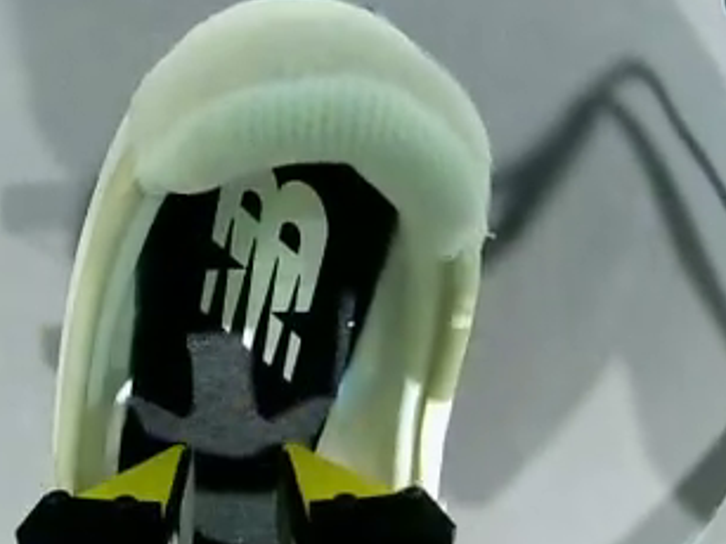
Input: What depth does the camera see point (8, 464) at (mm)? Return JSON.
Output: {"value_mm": 159}
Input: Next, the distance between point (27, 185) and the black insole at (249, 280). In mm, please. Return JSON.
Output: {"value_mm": 92}
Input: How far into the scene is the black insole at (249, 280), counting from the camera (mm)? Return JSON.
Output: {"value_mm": 119}
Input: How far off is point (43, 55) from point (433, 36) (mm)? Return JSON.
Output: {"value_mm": 136}
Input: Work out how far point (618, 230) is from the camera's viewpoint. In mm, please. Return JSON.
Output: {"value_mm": 207}
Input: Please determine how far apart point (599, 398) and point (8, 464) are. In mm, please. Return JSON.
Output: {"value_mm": 274}
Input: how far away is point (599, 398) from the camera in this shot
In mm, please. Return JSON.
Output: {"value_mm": 228}
